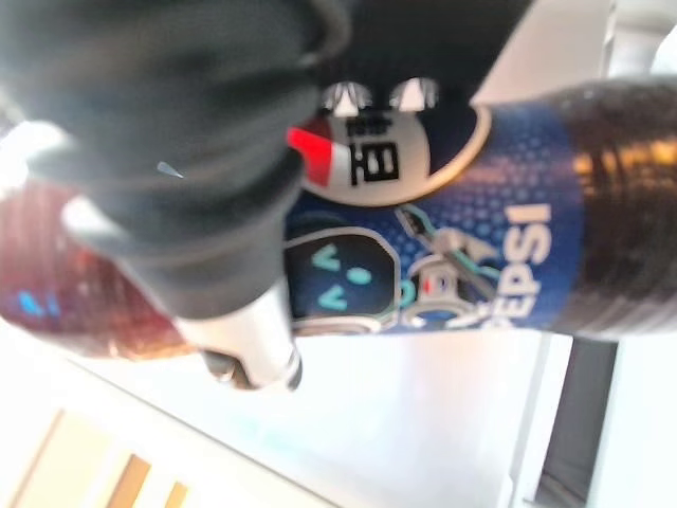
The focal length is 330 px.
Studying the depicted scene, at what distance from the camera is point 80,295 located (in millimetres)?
76

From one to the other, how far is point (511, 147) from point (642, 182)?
0.086 ft

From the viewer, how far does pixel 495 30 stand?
60 millimetres

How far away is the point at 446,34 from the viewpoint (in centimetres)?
6.1

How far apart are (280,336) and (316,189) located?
0.03 m

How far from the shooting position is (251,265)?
6.1 cm

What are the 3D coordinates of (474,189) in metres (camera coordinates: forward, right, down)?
(0.071, 0.032, -0.017)

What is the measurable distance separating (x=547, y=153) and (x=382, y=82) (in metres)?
0.04

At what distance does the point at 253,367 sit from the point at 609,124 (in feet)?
0.31

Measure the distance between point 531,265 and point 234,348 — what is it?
0.07 metres

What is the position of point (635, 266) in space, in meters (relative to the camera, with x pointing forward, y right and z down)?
(0.071, 0.066, -0.001)

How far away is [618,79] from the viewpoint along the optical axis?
0.08 metres

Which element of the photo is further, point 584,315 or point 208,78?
point 584,315

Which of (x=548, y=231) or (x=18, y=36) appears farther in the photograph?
(x=548, y=231)

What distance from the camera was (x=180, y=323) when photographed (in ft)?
0.23

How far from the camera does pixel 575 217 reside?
0.07 m

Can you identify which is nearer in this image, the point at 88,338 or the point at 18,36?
the point at 18,36

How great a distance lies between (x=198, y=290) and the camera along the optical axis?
0.204ft

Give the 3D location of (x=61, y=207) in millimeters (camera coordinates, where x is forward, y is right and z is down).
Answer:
(73, -57, -14)

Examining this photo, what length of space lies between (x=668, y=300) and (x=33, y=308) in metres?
0.15

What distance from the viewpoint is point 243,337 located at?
72 mm
